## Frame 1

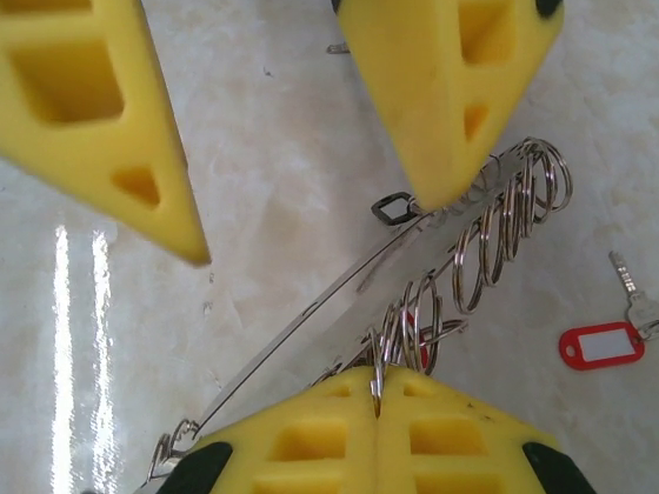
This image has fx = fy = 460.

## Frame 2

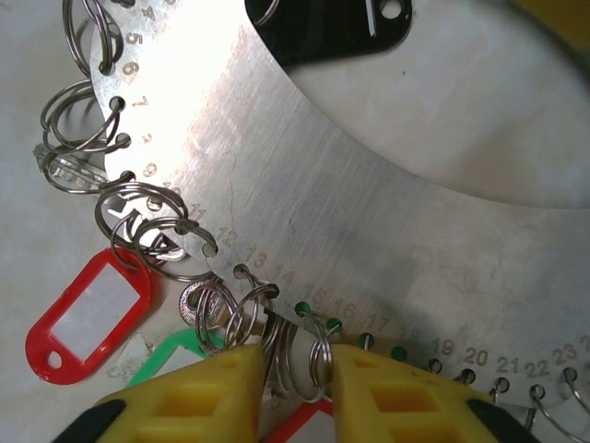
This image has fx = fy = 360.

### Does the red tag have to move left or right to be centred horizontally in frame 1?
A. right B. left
B

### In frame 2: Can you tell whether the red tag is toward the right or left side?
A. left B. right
A

